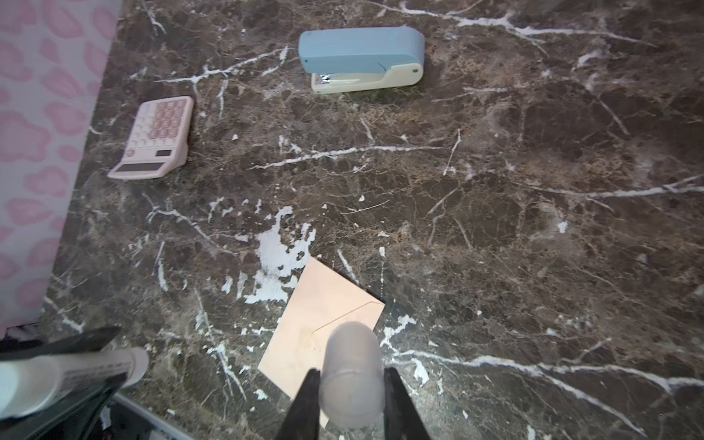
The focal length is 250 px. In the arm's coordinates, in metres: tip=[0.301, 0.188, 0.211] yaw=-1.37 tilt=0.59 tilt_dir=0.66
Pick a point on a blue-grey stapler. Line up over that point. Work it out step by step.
Blue-grey stapler: pixel (355, 58)
Spot straight below the gripper: (347, 361)
Gap right in the picture: about -0.041 m (measured in the arm's xy plane; from this camera angle, the point appears right of the landing spot)
Gap up in the picture: about 0.237 m
Picture right, in the arm's axes = (cos(yaw), sin(yaw)) = (cos(-1.37), sin(-1.37)) = (0.199, -0.980)
Picture up, in the arm's axes = (-sin(yaw), cos(yaw)) = (0.980, 0.199)
Move = gap right * picture right + gap up * picture up = -0.041 * (0.199, -0.980) + 0.237 * (0.980, 0.199) = (0.224, 0.087) m
New position = tip + move = (0.301, 0.188) + (0.224, 0.087) = (0.525, 0.275) m
Distance to move = sqrt(0.224^2 + 0.087^2) = 0.240 m
Lined up already (within 0.02 m)? 0.240 >= 0.02, so no
